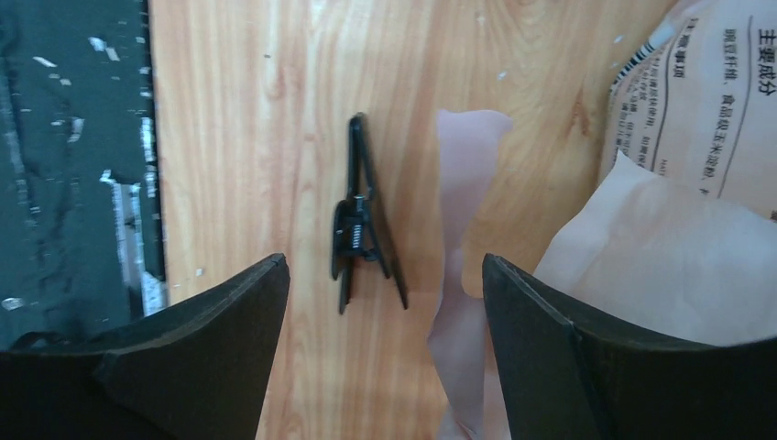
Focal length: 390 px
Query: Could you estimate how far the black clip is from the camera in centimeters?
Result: About 17.3 centimetres.
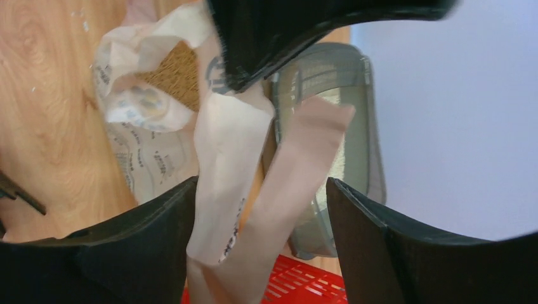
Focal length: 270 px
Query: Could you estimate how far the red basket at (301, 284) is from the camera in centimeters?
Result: About 39.3 centimetres.
